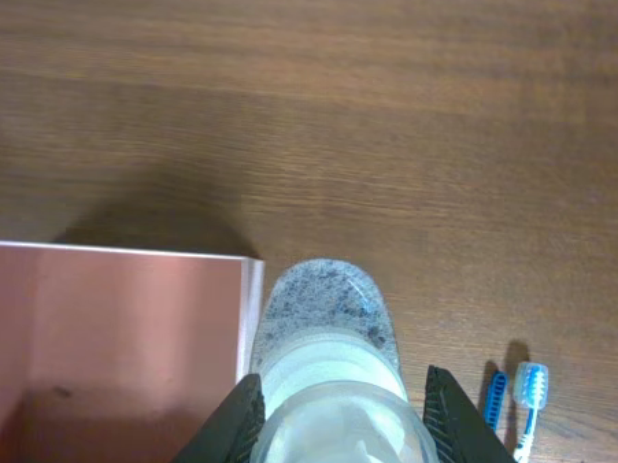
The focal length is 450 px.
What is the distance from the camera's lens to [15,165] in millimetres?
394

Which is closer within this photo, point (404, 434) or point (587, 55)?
point (404, 434)

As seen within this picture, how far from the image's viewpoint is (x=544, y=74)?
1.294 ft

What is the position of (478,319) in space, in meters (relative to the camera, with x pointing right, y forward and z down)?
(0.147, 0.376, 0.076)

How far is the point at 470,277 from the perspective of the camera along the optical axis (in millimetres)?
379

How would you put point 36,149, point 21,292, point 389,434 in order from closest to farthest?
point 389,434 < point 21,292 < point 36,149

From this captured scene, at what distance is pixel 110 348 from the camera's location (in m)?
0.378

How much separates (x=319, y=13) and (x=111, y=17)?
0.187 meters

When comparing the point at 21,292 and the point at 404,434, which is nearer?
the point at 404,434

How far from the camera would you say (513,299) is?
0.377m

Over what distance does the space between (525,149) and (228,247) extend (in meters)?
0.276

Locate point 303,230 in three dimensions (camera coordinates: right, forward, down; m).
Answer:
(-0.004, 0.385, -0.001)

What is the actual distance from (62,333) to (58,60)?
0.785ft

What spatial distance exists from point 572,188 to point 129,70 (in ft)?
1.335

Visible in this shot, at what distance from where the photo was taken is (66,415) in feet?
1.228

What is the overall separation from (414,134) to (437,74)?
2.36 inches

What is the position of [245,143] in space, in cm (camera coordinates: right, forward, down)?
(-5.5, 39.3, -7.7)

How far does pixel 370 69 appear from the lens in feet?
1.302

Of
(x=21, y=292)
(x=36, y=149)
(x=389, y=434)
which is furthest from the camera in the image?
(x=36, y=149)

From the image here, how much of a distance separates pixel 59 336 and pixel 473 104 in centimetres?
41.1

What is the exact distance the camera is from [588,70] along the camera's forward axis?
1.293 ft

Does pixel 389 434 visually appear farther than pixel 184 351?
No

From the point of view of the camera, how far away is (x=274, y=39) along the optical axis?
0.401m
